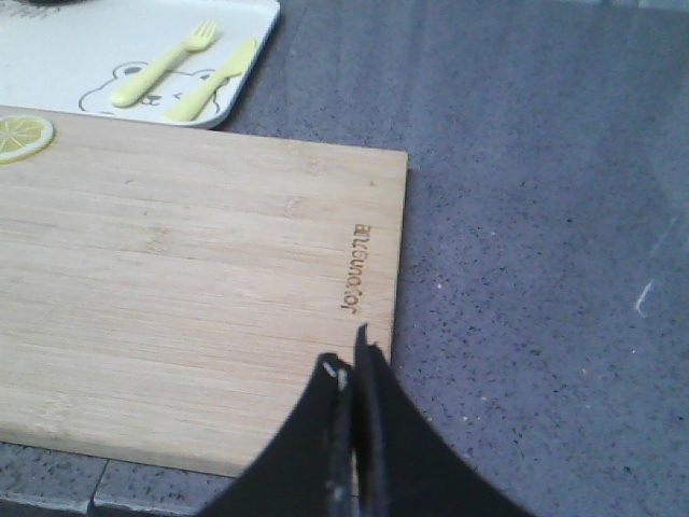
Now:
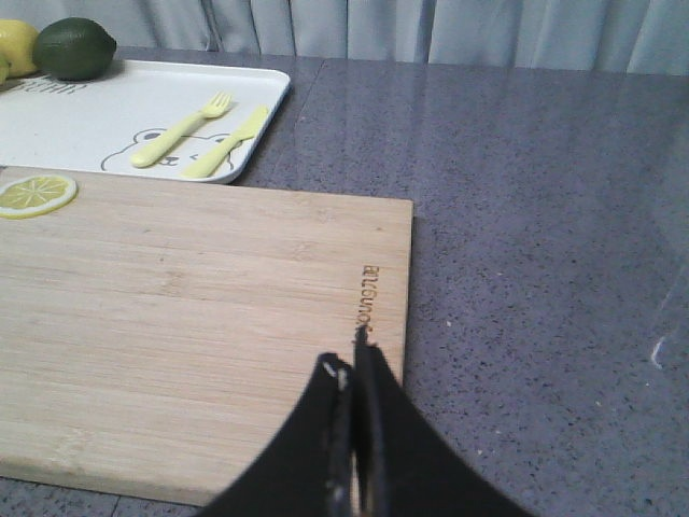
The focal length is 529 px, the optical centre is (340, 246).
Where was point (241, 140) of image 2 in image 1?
[228, 77]
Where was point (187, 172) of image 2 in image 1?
[171, 114]
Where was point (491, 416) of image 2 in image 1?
[477, 382]
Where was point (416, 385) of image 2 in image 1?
[404, 349]
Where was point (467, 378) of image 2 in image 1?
[456, 343]
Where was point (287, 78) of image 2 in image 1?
[277, 4]
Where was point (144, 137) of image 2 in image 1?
[125, 71]
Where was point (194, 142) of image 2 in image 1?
[177, 79]
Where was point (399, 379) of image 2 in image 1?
[388, 344]
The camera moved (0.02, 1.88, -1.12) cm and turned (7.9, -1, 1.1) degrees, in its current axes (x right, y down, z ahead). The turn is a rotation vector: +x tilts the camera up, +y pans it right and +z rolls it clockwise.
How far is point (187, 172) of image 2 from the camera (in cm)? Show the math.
Same point in image 1: (171, 114)
Lens distortion: small
With the camera's turn undone = (171, 114) rotated by (-7.9, 1, -1.1) degrees = (183, 193)
Disparity in y = 193 - 172 = 21 px
Pixels from centre = 193 - 246 = -53 px
Depth = (focal length × move down - pixels from centre × move ahead) / disparity = (529 × 1.88 - (-53) × (-1.12)) / 21 = (994.52 - 59.36) / 21 = 935.16 / 21 = 44.5 cm
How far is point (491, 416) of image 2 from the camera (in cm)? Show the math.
Same point in image 1: (477, 382)
Lens distortion: small
With the camera's turn undone = (477, 382) rotated by (-7.9, 1, -1.1) degrees = (497, 461)
Disparity in y = 461 - 416 = 45 px
Pixels from centre = 461 - 246 = 215 px
Depth = (focal length × move down - pixels from centre × move ahead) / disparity = (529 × 1.88 - 215 × (-1.12)) / 45 = (994.52 - (-240.8)) / 45 = 1235.32 / 45 = 27.5 cm
